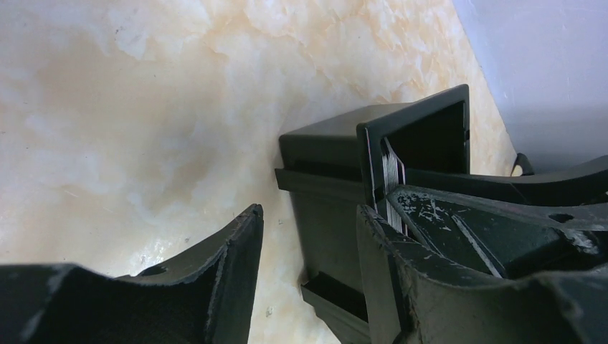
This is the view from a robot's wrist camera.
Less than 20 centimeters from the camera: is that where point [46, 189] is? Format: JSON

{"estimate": true}

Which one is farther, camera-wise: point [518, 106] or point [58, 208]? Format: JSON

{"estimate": "point [518, 106]"}

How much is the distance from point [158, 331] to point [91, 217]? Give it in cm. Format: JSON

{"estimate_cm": 10.6}

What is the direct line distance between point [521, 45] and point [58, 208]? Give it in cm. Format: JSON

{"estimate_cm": 52.4}

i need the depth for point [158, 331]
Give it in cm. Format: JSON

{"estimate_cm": 5.5}

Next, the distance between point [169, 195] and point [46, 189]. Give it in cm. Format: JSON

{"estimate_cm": 4.9}

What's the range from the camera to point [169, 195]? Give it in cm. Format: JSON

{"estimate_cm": 15.8}

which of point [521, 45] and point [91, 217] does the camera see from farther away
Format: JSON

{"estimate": "point [521, 45]"}

